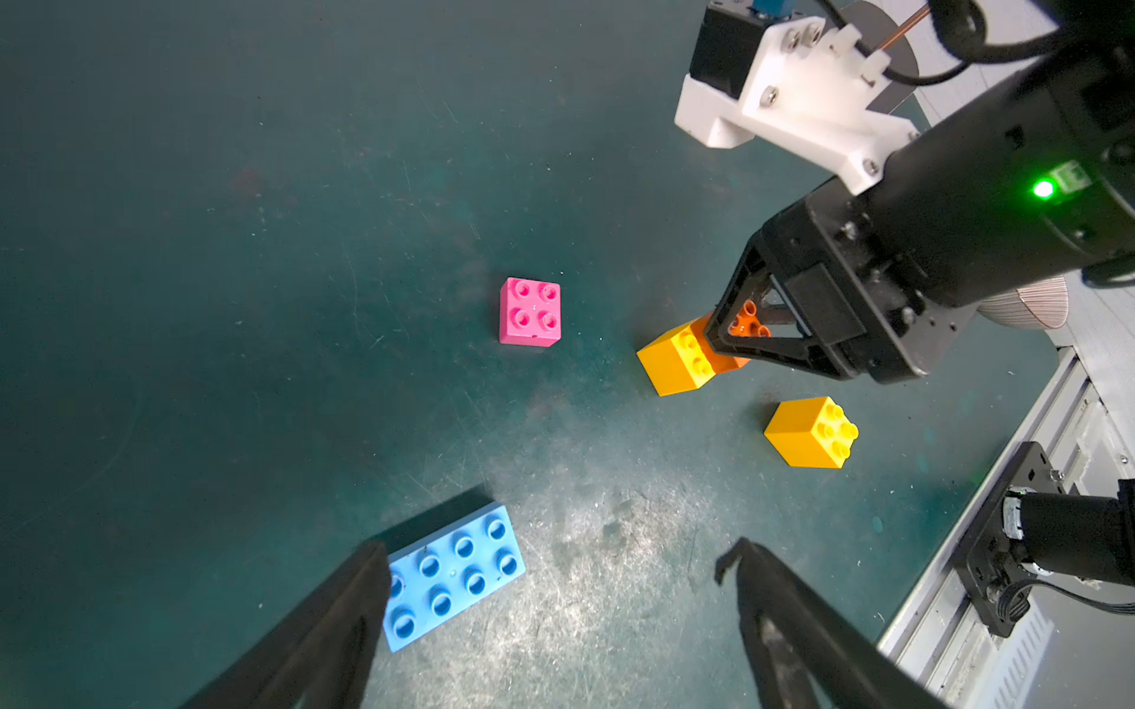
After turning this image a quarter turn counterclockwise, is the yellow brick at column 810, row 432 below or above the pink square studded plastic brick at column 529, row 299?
Above.
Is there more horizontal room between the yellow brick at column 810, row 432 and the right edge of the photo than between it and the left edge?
No.
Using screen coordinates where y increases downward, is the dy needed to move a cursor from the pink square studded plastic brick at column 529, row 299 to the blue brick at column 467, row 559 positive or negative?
Positive.
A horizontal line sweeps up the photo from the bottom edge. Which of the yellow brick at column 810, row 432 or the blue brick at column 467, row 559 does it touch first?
The blue brick.
